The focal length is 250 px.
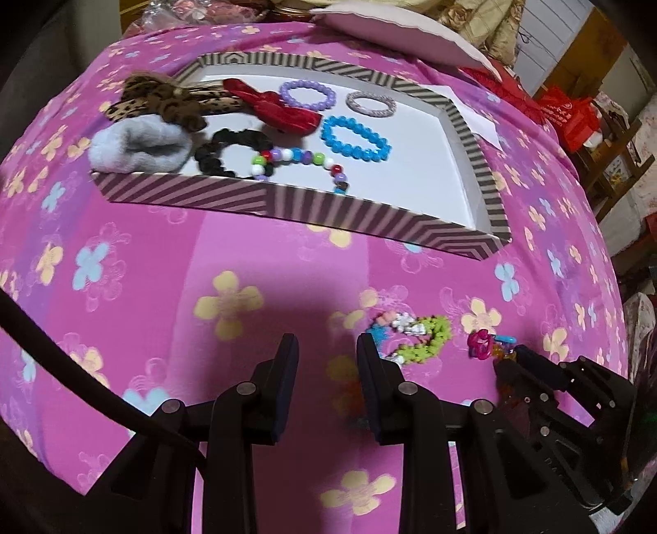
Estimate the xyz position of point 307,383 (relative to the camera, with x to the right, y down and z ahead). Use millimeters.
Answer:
(-12, 61, 133)

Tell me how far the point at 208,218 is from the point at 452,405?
0.572ft

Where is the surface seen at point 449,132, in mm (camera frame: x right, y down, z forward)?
(149, -178, 251)

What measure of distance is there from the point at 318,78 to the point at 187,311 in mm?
297

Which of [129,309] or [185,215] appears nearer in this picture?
[129,309]

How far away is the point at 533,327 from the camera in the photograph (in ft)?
0.593

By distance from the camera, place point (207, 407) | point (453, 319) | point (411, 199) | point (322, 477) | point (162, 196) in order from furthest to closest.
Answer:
point (411, 199) > point (453, 319) > point (162, 196) > point (322, 477) > point (207, 407)

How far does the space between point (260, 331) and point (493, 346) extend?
0.551ft

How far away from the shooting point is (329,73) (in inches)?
9.32

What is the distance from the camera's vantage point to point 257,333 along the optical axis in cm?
13.8

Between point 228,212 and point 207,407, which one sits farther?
point 228,212

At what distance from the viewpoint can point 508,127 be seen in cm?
37.5

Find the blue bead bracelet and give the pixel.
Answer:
(355, 139)

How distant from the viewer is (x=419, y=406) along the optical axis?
67 mm

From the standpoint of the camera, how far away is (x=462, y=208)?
0.211 meters

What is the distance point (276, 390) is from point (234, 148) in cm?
18.9

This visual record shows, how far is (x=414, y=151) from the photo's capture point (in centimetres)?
22.7

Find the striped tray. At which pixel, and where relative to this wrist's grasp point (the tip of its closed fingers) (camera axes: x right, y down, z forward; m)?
(369,224), offset (0.027, -0.069, 0.030)

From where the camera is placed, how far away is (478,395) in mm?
148
